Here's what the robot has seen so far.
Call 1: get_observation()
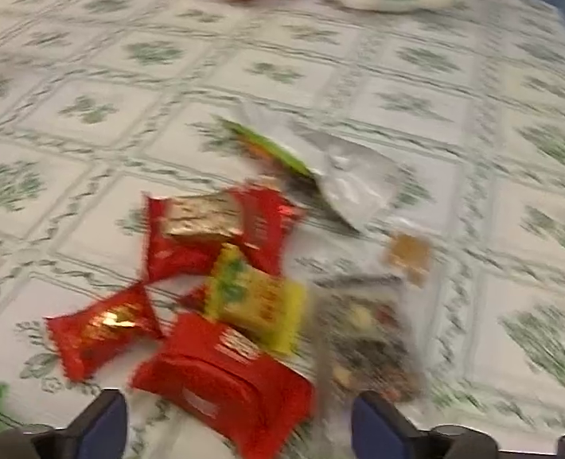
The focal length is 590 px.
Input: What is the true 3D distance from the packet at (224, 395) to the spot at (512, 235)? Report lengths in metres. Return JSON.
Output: {"answer_m": 0.188}
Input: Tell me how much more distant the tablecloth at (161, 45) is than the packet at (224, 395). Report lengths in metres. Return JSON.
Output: {"answer_m": 0.247}
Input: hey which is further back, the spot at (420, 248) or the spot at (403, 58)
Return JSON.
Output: {"answer": "spot at (403, 58)"}
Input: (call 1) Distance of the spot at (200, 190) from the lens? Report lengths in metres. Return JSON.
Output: {"answer_m": 0.322}
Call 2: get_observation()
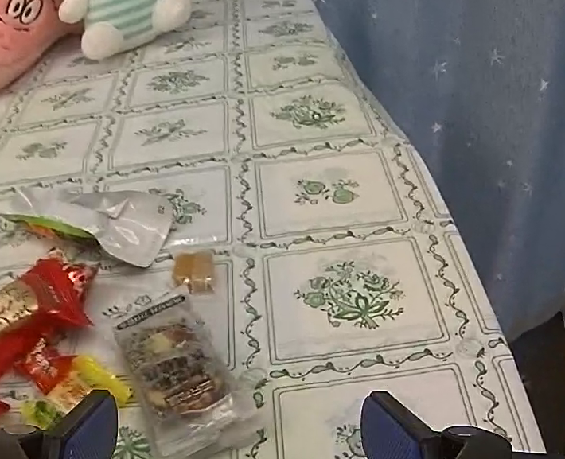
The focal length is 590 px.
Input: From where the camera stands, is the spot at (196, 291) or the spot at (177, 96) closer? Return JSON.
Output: {"answer": "spot at (196, 291)"}
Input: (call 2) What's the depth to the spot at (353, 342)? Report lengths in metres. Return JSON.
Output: {"answer_m": 0.276}
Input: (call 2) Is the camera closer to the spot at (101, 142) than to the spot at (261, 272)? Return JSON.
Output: {"answer": false}
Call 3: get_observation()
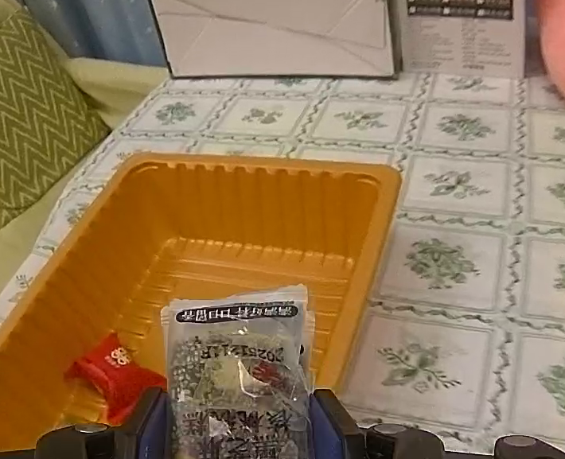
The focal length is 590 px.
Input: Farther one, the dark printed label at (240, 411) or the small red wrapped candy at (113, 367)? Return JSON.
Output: {"answer": "small red wrapped candy"}
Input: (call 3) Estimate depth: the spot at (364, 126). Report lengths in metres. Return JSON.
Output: {"answer_m": 0.551}
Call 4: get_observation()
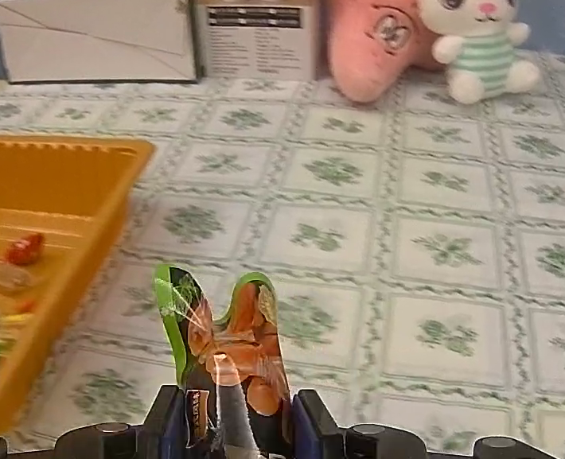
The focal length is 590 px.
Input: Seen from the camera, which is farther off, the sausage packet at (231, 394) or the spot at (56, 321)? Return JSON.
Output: {"answer": "spot at (56, 321)"}
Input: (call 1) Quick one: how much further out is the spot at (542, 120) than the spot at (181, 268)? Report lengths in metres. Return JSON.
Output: {"answer_m": 0.139}
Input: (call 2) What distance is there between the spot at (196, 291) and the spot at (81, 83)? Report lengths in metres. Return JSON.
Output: {"answer_m": 0.308}
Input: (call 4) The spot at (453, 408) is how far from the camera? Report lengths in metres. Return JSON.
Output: {"answer_m": 0.336}
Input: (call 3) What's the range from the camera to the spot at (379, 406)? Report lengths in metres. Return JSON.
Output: {"answer_m": 0.335}
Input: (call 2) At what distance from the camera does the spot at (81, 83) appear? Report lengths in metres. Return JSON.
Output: {"answer_m": 0.523}
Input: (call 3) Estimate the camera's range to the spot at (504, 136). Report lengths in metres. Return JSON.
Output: {"answer_m": 0.508}
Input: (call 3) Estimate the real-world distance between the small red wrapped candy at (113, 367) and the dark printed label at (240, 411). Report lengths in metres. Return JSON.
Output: {"answer_m": 0.242}
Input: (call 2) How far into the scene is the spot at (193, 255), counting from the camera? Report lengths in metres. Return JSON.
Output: {"answer_m": 0.321}
